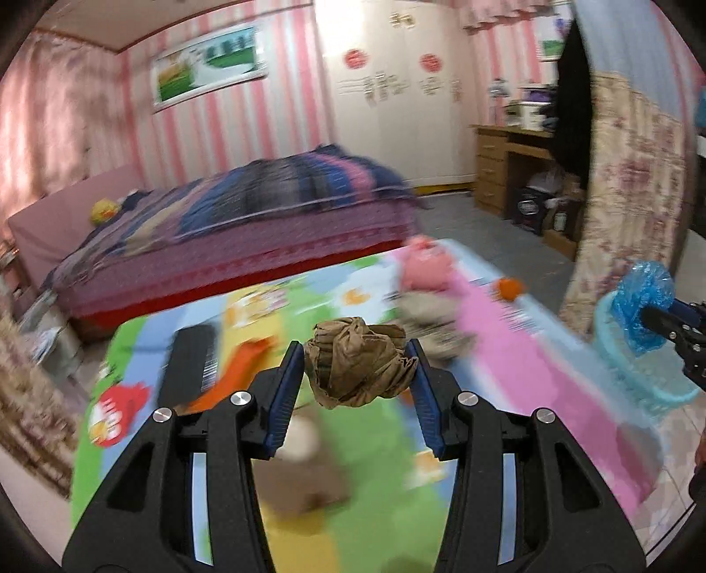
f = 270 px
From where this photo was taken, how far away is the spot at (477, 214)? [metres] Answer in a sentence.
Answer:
The camera is separated from the spot at (477, 214) by 2.01 metres.
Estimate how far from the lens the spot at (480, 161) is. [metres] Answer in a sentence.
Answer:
The camera sees the spot at (480, 161) at a depth of 1.92 metres.
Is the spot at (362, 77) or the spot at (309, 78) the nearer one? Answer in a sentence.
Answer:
Depth-wise, of the spot at (362, 77) and the spot at (309, 78), the nearer is the spot at (362, 77).
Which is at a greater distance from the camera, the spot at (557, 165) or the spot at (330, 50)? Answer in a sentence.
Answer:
Of the spot at (557, 165) and the spot at (330, 50), the one farther from the camera is the spot at (330, 50).
